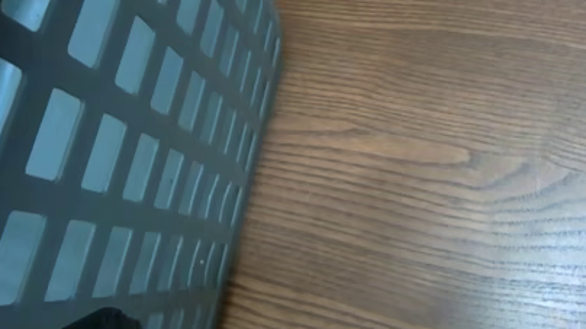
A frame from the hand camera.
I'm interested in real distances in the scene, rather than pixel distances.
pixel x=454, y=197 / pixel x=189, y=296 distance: 178 millimeters
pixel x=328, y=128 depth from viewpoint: 348 millimeters
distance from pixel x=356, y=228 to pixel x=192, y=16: 176 millimeters
